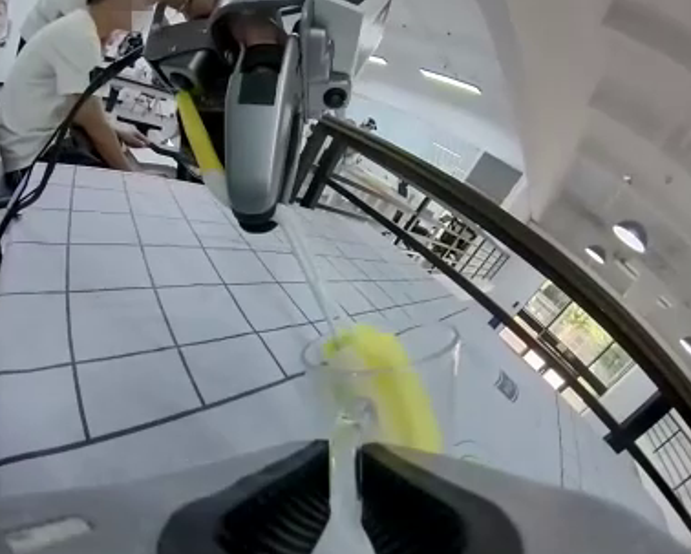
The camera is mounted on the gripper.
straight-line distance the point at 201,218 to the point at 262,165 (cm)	27.9
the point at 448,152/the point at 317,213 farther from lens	point at 448,152
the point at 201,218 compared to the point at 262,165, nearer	point at 262,165
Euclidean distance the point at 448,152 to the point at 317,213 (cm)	495.1
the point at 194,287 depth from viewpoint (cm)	23.0
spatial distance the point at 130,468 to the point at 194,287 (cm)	16.3
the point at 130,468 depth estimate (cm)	9.3
